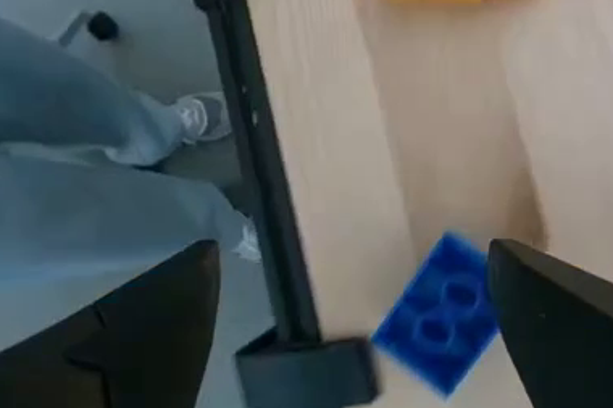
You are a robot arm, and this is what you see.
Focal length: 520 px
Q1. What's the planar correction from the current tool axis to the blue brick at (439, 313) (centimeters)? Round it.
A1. right 4 cm; down 5 cm

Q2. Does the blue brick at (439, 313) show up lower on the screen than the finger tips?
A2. yes

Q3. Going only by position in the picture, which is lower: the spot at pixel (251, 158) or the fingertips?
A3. the fingertips

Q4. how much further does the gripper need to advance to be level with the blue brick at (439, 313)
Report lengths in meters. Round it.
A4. 0.05 m

